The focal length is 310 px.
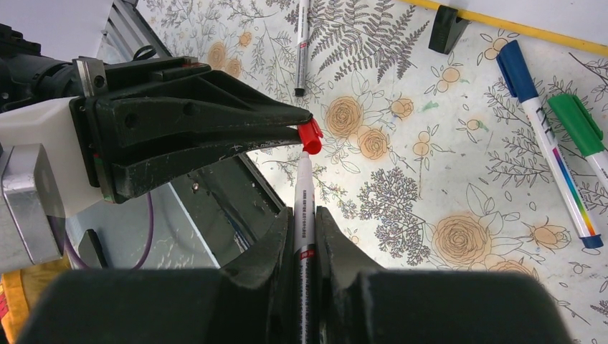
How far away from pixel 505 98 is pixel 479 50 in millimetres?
41

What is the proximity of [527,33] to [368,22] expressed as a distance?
0.129 m

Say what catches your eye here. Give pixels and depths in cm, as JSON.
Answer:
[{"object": "white marker", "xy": [304, 190], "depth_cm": 15.0}, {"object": "black marker", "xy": [302, 43], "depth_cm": 31.6}]

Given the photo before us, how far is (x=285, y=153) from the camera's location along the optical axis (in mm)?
339

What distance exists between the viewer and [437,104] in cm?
24.6

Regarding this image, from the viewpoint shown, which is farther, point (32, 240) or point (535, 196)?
point (535, 196)

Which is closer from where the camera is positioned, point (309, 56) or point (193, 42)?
point (309, 56)

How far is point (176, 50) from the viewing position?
0.465 metres

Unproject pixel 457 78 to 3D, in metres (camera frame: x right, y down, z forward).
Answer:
(0.116, -0.075, 0.237)

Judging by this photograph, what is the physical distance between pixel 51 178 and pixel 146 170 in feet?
0.133

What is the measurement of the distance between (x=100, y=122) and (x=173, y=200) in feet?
1.111

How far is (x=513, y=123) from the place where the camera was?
216 mm

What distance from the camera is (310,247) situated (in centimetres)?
11.0

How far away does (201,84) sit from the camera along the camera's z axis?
205mm

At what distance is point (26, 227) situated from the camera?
0.117 meters

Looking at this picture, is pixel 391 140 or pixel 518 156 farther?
pixel 391 140

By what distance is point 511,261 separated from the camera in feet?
0.713

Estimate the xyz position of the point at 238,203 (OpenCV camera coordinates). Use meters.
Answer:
(-0.084, 0.034, 0.382)
